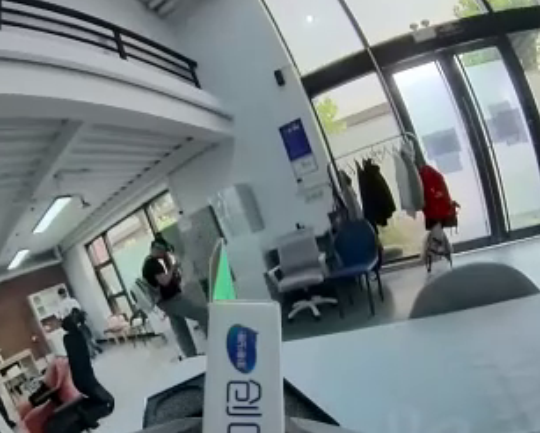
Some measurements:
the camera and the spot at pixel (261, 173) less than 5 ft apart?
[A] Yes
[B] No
B

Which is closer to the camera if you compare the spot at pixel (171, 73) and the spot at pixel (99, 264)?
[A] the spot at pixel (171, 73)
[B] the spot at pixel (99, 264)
A

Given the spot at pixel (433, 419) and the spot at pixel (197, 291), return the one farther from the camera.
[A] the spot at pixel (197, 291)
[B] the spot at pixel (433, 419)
A

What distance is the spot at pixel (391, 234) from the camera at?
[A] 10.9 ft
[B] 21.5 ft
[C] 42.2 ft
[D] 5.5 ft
A

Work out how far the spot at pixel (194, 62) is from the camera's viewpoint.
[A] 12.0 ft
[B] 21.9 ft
A

